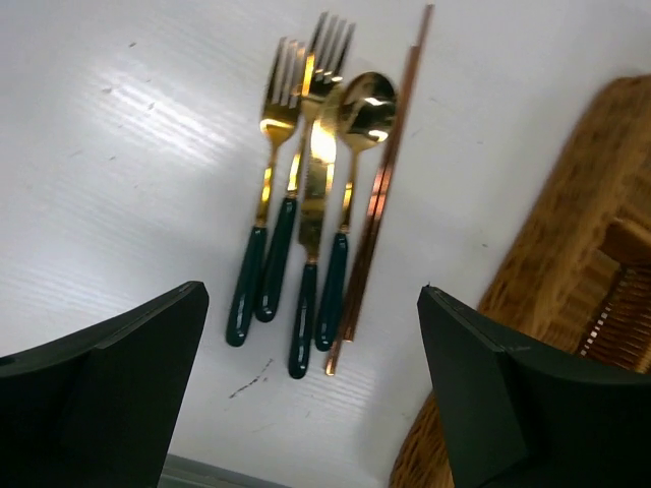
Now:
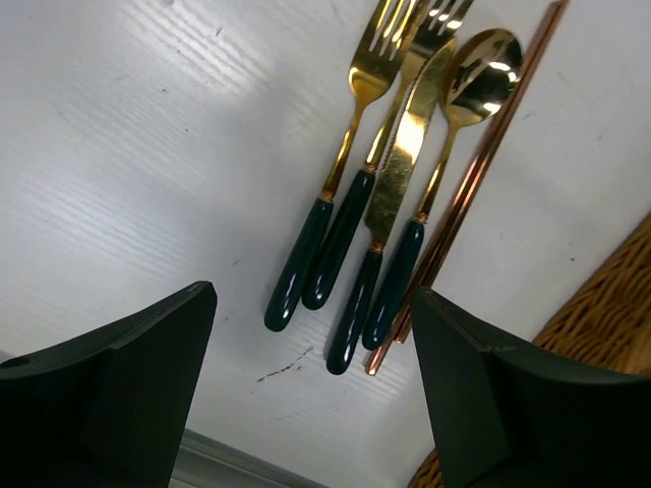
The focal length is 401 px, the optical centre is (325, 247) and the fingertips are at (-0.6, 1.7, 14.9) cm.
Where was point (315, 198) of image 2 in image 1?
[251, 226]
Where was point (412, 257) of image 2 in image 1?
[343, 265]
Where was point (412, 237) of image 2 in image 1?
[339, 247]
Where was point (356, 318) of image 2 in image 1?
[305, 325]
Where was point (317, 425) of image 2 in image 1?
[292, 432]
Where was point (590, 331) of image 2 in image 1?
[510, 303]
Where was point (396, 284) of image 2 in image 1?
[334, 290]
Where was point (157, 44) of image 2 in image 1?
[102, 123]
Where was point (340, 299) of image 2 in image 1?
[288, 310]
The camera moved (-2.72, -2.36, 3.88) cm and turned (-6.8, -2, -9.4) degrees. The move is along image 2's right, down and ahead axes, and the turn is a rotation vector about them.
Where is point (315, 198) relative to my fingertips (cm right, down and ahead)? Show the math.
Same point in image 1: (251, 226)
Lens distortion: small
With the camera's turn undone = (251, 226) rotated by (6.8, 2, 9.4) degrees = (273, 167)
Shift in x = 273 − 315 = -42 px
Pixels from centre = 273 − 325 = -52 px
Depth = (focal length × move right − pixels from centre × move ahead) ÷ shift = (401 × (-2.72) − (-52) × 3.88) ÷ (-42) = (-1090.72 − (-201.76)) ÷ (-42) = -888.96 ÷ (-42) = 21.2 cm
Right of the camera = (x − centre x) × depth ÷ focal length = (315 − 325) × 21.2 ÷ 401 = -0.5 cm
Down from the camera = (y − centre y) × depth ÷ focal length = (198 − 247) × 21.2 ÷ 401 = -2.6 cm
From the fingertips = (right, down, depth) − fingertips = (-0.5, -2.6, 21.2) − (-0.6, 1.7, 14.9) = (0.1, -4.3, 6.3) cm
Between the fingers? no
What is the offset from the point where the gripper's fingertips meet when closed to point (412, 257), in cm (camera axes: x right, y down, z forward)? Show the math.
Same point in image 1: (343, 265)
Lens distortion: small
With the camera's turn undone = (343, 265) rotated by (6.8, 2, 9.4) degrees = (358, 221)
Shift in x = 358 − 412 = -54 px
Pixels from centre = 358 − 325 = 33 px
Depth = (focal length × move right − pixels from centre × move ahead) ÷ shift = (401 × (-2.72) − 33 × 3.88) ÷ (-54) = (-1090.72 − 128.04) ÷ (-54) = -1218.76 ÷ (-54) = 22.6 cm
Right of the camera = (x − centre x) × depth ÷ focal length = (412 − 325) × 22.6 ÷ 401 = 4.9 cm
Down from the camera = (y − centre y) × depth ÷ focal length = (257 − 247) × 22.6 ÷ 401 = 0.6 cm
From the fingertips = (right, down, depth) − fingertips = (4.9, 0.6, 22.6) − (-0.6, 1.7, 14.9) = (5.5, -1.1, 7.7) cm
Between the fingers? no
